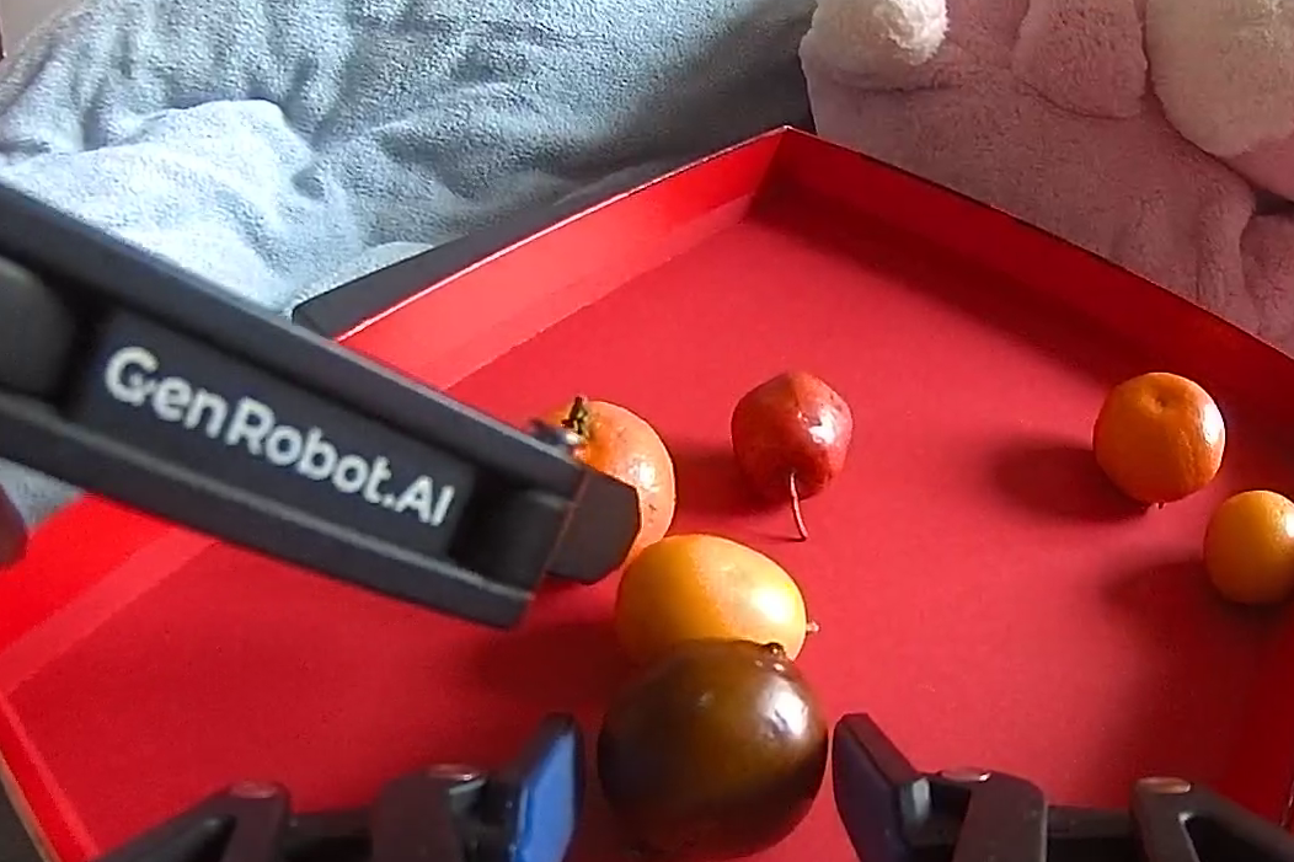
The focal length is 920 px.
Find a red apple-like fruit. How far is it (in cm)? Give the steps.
Pixel: (792, 423)
Opposite edges: (753, 487), (842, 398)
Size in pixels = sqrt((842 - 753)^2 + (487 - 398)^2) = 126 px
Actual size ≈ 3.1 cm
Depth = focal length * actual size / size in pixels = 920 * 3.1 / 126 = 22.6 cm
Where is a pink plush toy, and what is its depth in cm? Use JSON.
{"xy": [1244, 107], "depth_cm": 29.7}
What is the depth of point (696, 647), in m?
0.149
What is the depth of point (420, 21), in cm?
39.7
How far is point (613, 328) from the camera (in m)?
0.284
